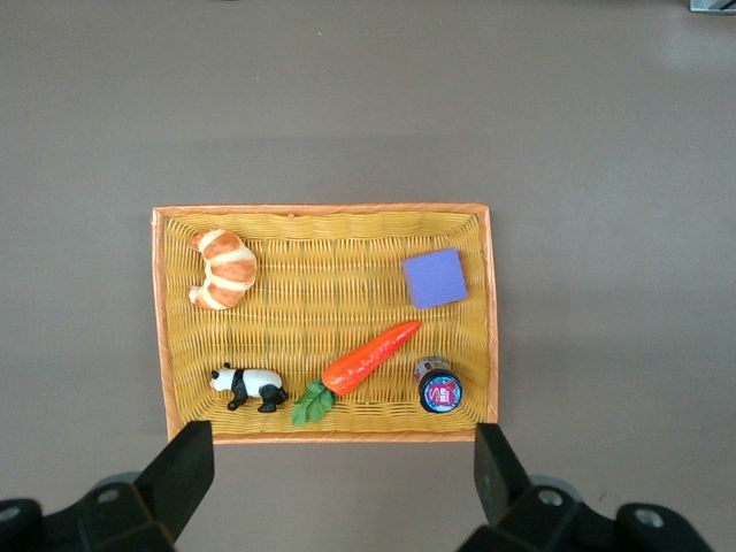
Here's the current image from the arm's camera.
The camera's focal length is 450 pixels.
For someone facing the camera, would it be right to tell them the croissant is on their left compared to the purple block at x=432, y=275?
no
On a mirror-reversed display of this view, which side of the purple block at x=432, y=275 would the croissant show up on, left or right?
right
Suppose a drawer is sized exactly for the purple block at x=432, y=275. Could the basket at x=328, y=290 go in it?
no
